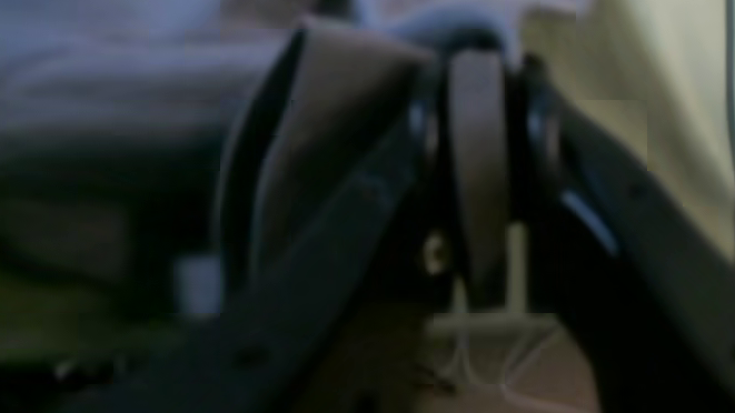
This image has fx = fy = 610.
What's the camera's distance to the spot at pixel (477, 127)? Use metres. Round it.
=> Close to 0.09 metres.
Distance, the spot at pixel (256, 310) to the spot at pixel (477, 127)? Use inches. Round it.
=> Best guess: 2 inches.
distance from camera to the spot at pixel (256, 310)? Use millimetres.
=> Roughly 70 millimetres from the viewpoint.
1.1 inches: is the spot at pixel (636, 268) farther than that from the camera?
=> yes
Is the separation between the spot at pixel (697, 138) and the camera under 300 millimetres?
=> yes
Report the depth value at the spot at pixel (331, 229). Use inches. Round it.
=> The camera is 3 inches from the spot at pixel (331, 229).
